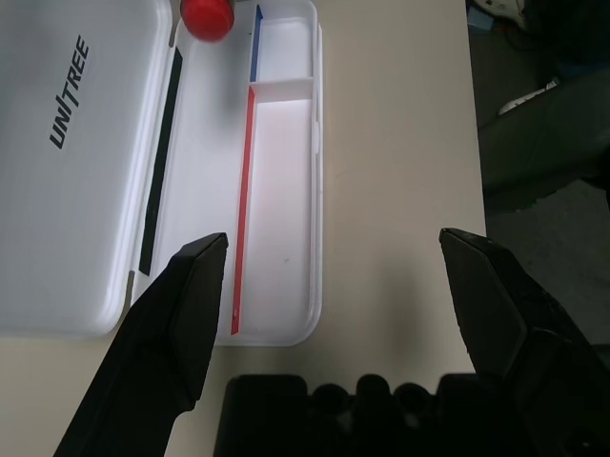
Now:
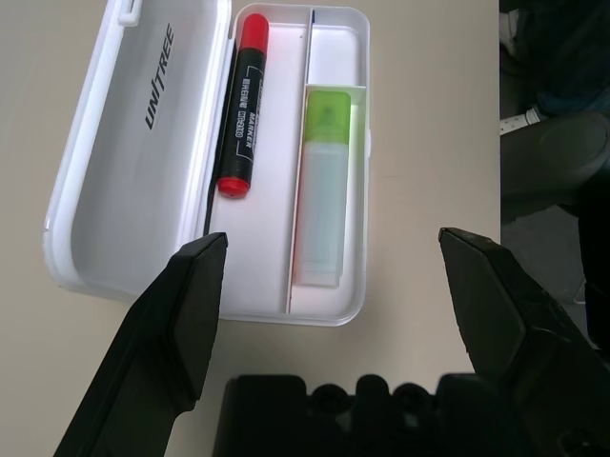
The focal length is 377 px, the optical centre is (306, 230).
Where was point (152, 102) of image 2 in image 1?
[61, 119]
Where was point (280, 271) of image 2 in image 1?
[227, 288]
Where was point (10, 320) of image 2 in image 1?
out of view
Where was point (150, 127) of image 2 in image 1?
[58, 146]
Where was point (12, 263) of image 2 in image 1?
out of view
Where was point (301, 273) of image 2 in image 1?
[248, 289]
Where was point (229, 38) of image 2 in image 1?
[170, 46]
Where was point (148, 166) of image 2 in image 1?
[61, 188]
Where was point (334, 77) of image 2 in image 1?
[284, 72]
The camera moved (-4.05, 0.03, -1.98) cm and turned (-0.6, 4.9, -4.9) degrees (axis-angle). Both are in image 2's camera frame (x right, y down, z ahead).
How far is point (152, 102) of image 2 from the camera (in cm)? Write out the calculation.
Match in image 1: (61, 119)
Lens distortion: small
Without the rotation = (61, 119) rotated by (0.6, -4.9, 4.9) degrees = (23, 84)
Shift in x = 23 - 152 = -129 px
Pixels from centre = 23 - 306 = -283 px
Depth = (focal length * move right - pixels from centre * move ahead) / shift = (377 * (-4.05) - (-283) * (-1.98)) / (-129) = (-1526.85 - 560.34) / (-129) = -2087.19 / (-129) = 16.2 cm
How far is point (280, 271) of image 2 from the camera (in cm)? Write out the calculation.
Match in image 1: (227, 288)
Lens distortion: small
Without the rotation = (227, 288) rotated by (0.6, -4.9, 4.9) degrees = (188, 277)
Shift in x = 188 - 280 = -92 px
Pixels from centre = 188 - 306 = -118 px
Depth = (focal length * move right - pixels from centre * move ahead) / shift = (377 * (-4.05) - (-118) * (-1.98)) / (-92) = (-1526.85 - 233.64) / (-92) = -1760.49 / (-92) = 19.1 cm
